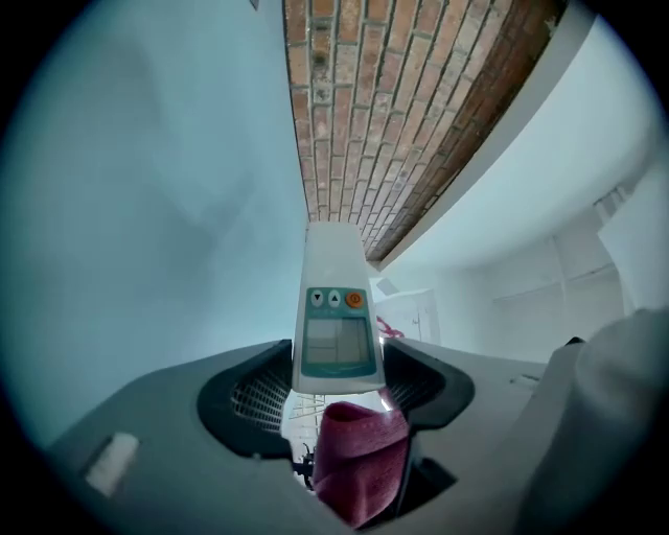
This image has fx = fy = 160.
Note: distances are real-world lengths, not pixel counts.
Please determine how far apart the spot at (x=466, y=287) and the spot at (x=314, y=307) are. Reply in plain English.
Answer:
Straight-line distance, the spot at (x=466, y=287) to the spot at (x=314, y=307): 2.32 m.
Along the optical axis, what's the offset from the white remote control at (x=335, y=312) to the spot at (x=466, y=287)? Reply in plain English.
Answer:
How much farther the spot at (x=466, y=287) is than the white remote control at (x=335, y=312) from the camera: 1.60 m.
Estimate the distance between the camera and the spot at (x=405, y=309). Reply in plain English.
Answer:
Measured from the camera, the spot at (x=405, y=309) is 3.90 m away.
